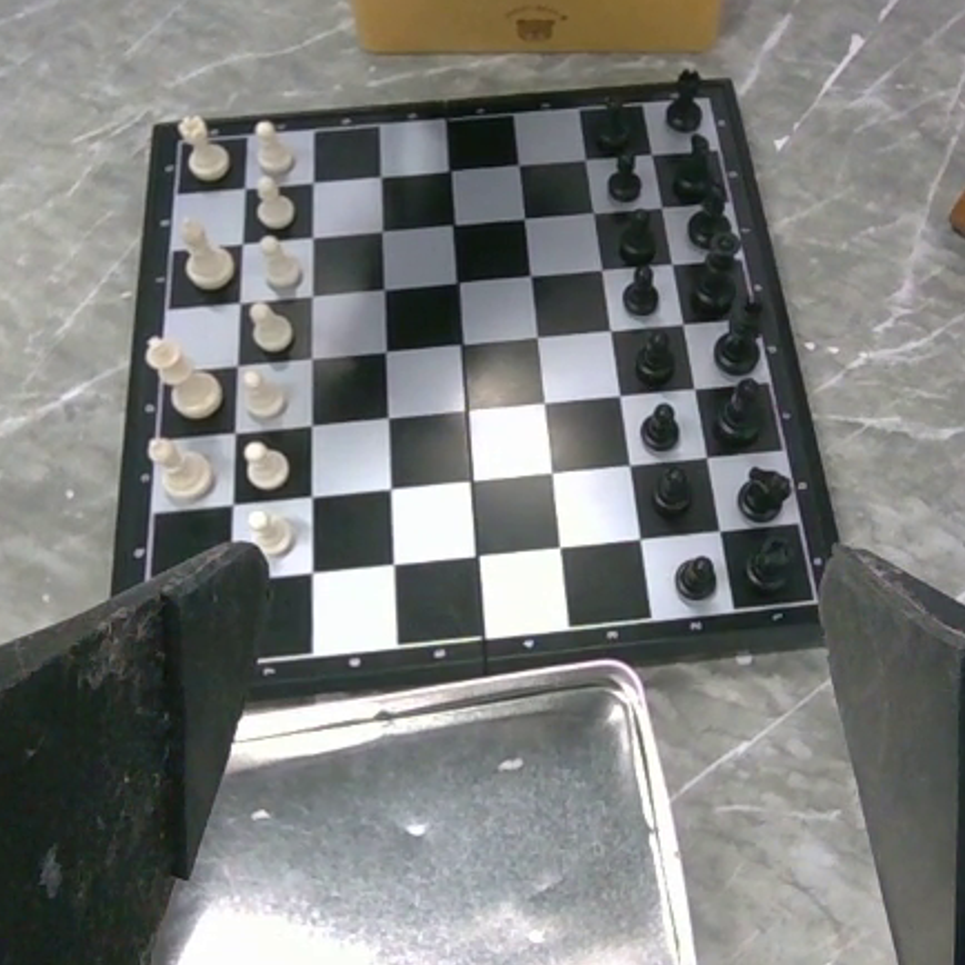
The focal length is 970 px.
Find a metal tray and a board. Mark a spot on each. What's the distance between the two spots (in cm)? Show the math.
Metal tray: pixel (439, 848), depth ≈ 34.5 cm
Board: pixel (485, 556), depth ≈ 37.6 cm
Gap in the image plane ≈ 10.2 cm
Depth gap = 37.6 - 34.5 = 3.1 cm
Total distance = sqrt(gap in the image plane^2 + depth gap^2) = sqrt(10.2^2 + 3.1^2) = 10.7 cm
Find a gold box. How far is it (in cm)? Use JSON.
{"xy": [621, 12], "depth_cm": 47.9}
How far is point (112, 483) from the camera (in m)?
0.40
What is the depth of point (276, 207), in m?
0.43
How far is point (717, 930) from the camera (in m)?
0.34
